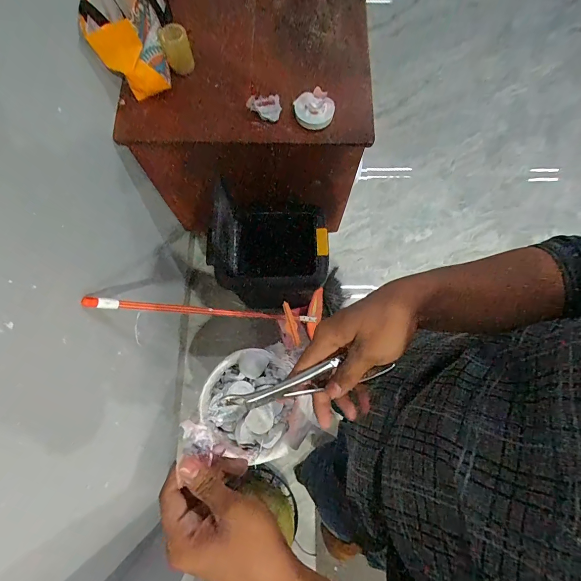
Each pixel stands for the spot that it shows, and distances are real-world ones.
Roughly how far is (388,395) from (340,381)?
142mm

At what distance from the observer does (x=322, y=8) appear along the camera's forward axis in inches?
35.07

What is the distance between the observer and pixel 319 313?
1.289 m

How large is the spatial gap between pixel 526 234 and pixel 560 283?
139.0 cm

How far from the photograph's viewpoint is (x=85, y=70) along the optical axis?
74.0 centimetres

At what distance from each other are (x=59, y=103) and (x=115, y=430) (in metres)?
0.762

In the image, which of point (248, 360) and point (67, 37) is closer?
point (67, 37)

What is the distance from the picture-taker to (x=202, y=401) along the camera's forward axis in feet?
3.368

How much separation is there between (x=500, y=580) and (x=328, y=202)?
0.923 m

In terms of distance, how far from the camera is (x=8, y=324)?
54.2cm

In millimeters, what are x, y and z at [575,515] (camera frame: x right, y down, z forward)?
(175, 138, 206)

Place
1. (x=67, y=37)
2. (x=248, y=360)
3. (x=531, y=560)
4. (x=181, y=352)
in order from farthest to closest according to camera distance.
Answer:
1. (x=181, y=352)
2. (x=248, y=360)
3. (x=67, y=37)
4. (x=531, y=560)

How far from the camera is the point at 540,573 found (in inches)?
8.35

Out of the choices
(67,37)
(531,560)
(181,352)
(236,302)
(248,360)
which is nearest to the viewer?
(531,560)

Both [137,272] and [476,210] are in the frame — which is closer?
[137,272]

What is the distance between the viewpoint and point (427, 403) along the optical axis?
35.0 cm

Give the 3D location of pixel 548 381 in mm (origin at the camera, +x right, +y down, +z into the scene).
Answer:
(201, 71, 262)

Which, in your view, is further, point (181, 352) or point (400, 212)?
point (400, 212)

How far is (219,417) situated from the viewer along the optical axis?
1.044 m

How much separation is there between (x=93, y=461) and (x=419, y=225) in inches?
56.57

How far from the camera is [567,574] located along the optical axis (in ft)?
0.650

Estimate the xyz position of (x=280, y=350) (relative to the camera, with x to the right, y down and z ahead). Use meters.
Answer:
(-0.031, 0.195, 1.095)

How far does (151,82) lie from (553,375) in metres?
0.929
